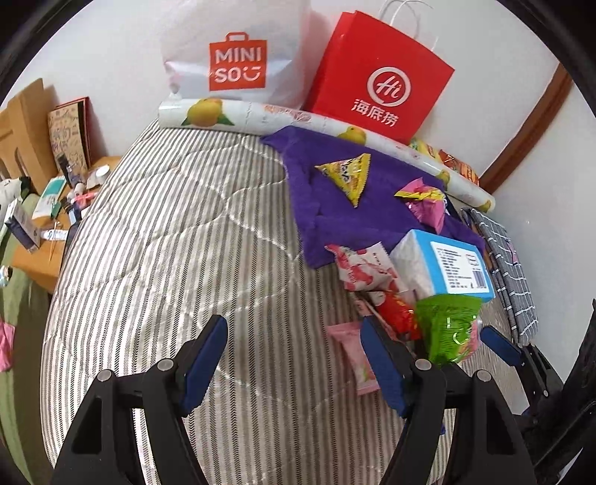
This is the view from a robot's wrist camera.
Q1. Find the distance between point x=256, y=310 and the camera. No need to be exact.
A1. 8 in

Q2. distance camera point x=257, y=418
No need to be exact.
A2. 6 in

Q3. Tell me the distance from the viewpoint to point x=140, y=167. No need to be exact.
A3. 9 in

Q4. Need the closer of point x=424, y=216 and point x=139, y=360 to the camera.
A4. point x=139, y=360

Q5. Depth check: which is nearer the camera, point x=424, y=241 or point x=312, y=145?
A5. point x=424, y=241

